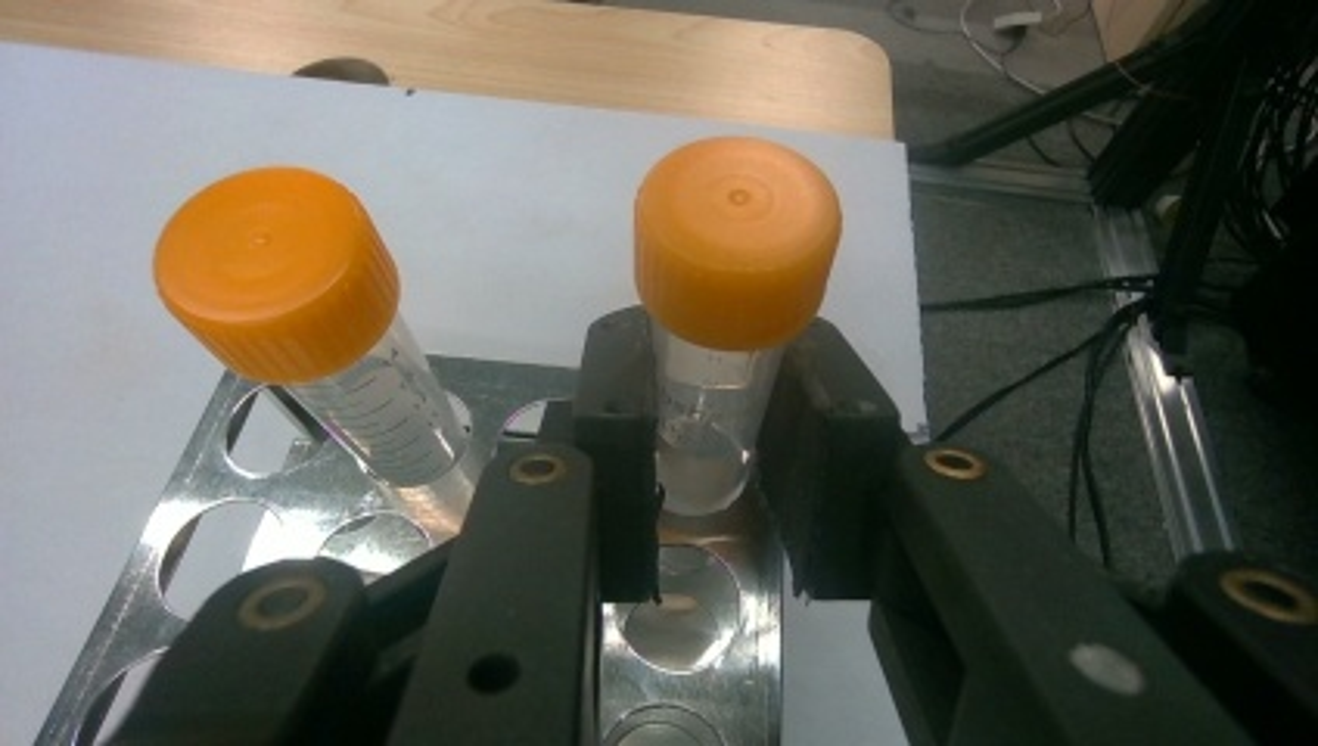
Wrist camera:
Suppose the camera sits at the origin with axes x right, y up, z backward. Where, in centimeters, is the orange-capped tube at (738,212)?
(0.7, 1.5, -6.2)

